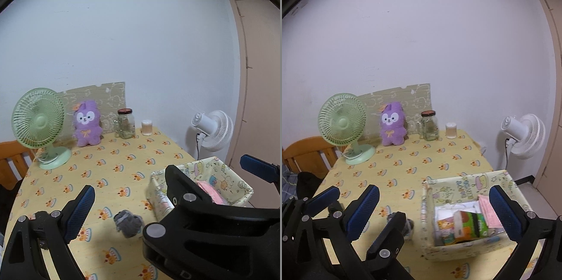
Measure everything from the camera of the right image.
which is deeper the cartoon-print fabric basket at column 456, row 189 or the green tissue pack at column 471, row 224 cartoon-print fabric basket
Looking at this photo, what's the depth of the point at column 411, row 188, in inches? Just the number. 15.5
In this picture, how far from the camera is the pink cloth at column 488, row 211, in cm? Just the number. 22.2
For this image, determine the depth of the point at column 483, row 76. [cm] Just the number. 65.4
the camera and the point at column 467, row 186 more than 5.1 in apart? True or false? True.
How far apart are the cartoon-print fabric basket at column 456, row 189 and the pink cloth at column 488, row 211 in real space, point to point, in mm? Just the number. 89
